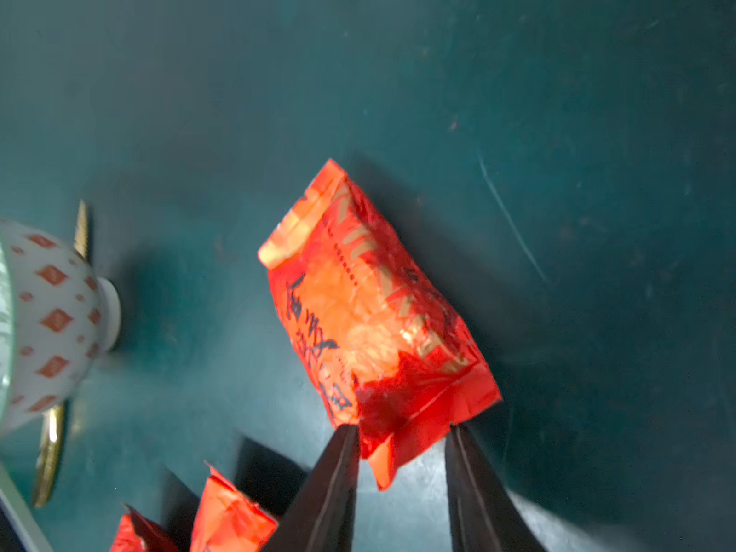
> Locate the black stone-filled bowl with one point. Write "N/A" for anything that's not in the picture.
N/A
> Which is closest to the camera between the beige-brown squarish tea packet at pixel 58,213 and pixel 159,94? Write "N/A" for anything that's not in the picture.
N/A
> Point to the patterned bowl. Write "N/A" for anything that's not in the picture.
38,314
